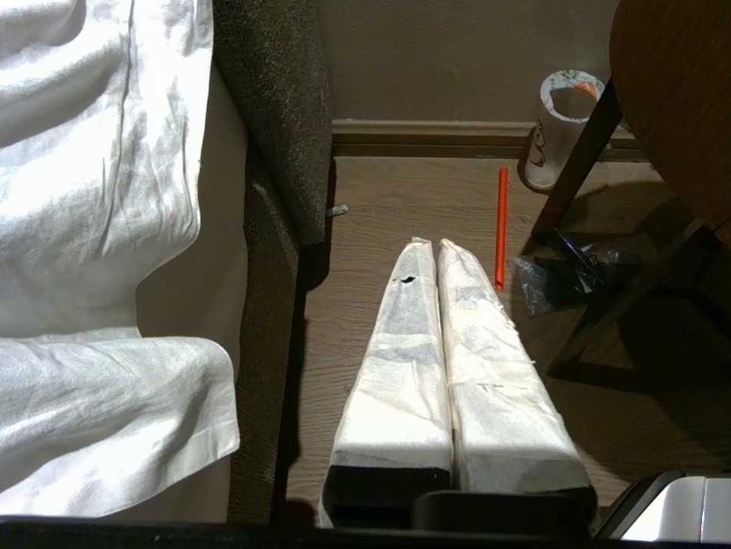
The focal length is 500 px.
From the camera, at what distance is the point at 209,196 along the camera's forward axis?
371 millimetres

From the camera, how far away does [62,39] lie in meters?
0.208

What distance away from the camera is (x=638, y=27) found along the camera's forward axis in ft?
1.021

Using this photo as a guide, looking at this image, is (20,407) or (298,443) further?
(298,443)

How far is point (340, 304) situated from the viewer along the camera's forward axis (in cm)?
77.5

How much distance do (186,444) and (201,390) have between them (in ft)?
0.075

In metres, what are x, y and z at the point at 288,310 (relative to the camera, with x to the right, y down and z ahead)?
(-0.092, 0.045, 0.616)

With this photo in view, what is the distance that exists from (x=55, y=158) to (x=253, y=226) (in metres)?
0.289

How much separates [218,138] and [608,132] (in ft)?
1.373

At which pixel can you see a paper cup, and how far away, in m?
(559, 130), 0.696 m

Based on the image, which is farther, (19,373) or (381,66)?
(381,66)

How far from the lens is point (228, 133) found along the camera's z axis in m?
0.414

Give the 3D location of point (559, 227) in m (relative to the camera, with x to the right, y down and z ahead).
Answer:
(0.323, -0.077, 0.802)

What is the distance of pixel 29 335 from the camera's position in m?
0.183

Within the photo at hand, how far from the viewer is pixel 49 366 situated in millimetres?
166

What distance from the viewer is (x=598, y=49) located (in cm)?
66.7

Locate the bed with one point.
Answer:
[52,228]

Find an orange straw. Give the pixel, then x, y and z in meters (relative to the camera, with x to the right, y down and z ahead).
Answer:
(501, 224), at (0.230, -0.083, 0.815)

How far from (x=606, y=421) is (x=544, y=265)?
0.807 feet

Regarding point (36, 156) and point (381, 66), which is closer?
point (36, 156)
